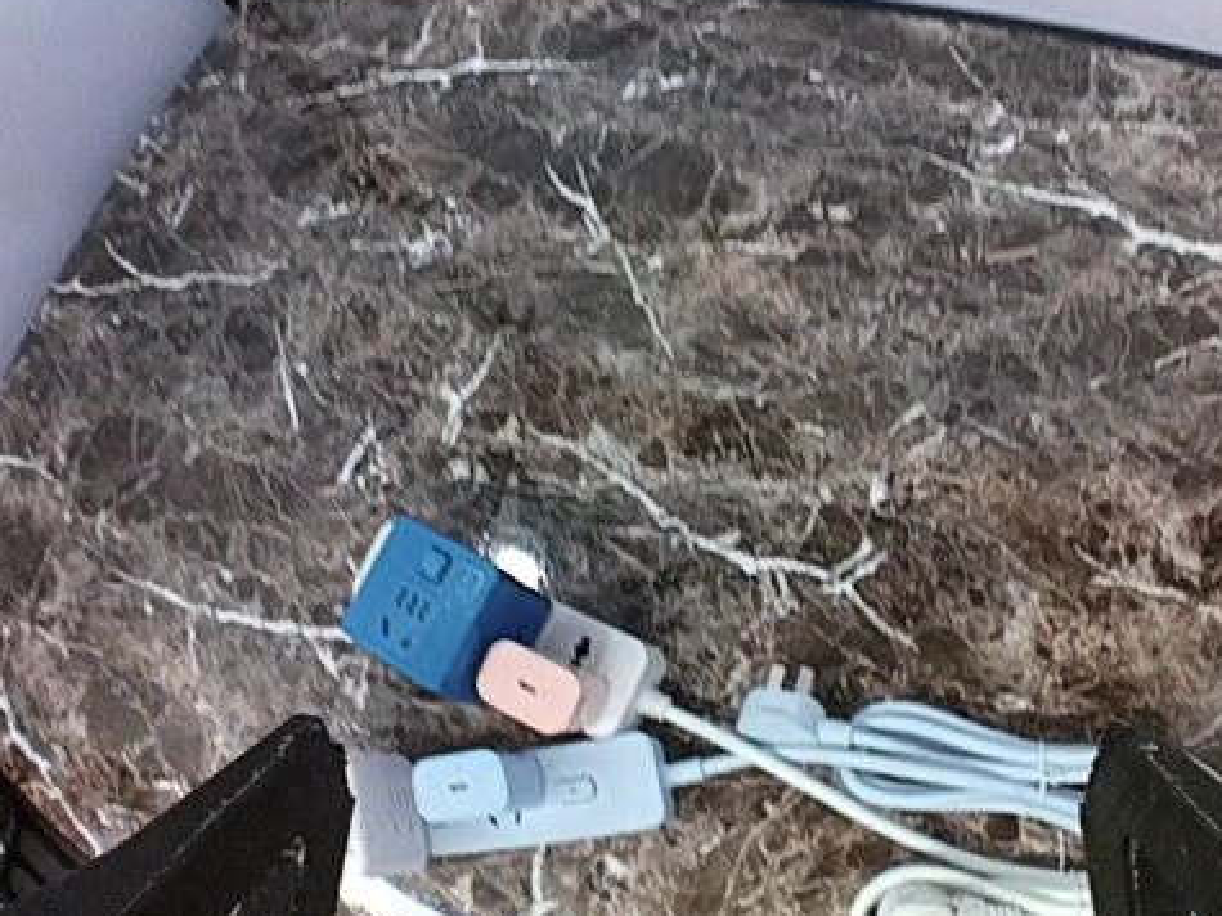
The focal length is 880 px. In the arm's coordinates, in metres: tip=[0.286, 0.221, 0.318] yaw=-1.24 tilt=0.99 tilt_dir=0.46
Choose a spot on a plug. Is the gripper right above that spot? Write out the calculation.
Plug: pixel (780, 706)
Spot straight below the gripper: (846, 797)
Offset right in the image ≈ -0.027 m
Offset up in the image ≈ 0.040 m
Image right, in the arm's axes = (cos(yaw), sin(yaw)) = (cos(-1.24), sin(-1.24)) = (0.325, -0.946)
Image up, in the arm's axes = (-sin(yaw), cos(yaw)) = (0.946, 0.325)
Move = offset right · image right + offset up · image up = -0.027 · (0.325, -0.946) + 0.040 · (0.946, 0.325) = (0.029, 0.039) m
Target = tip + move = (0.286, 0.221) + (0.029, 0.039) = (0.315, 0.260) m
Distance to move = √(0.029² + 0.039²) = 0.049 m
Lined up (within 0.02 m)? 0.049 ≥ 0.02, so no
